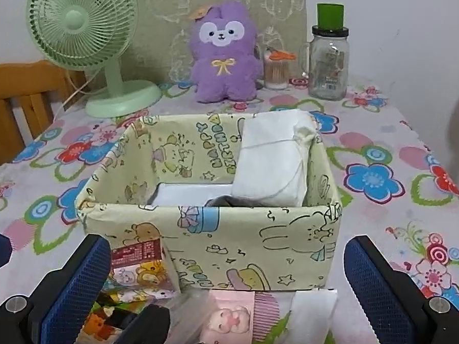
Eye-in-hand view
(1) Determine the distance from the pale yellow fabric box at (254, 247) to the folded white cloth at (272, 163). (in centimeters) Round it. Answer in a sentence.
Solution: I get 9 centimeters.
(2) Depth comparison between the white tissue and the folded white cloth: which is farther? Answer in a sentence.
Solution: It would be the folded white cloth.
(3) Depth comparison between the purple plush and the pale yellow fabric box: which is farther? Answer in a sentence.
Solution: The purple plush is deeper.
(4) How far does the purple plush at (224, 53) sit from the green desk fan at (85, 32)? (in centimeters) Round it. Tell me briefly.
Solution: About 27 centimeters.
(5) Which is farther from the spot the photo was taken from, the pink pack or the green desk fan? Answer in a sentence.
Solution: The green desk fan is the farther one.
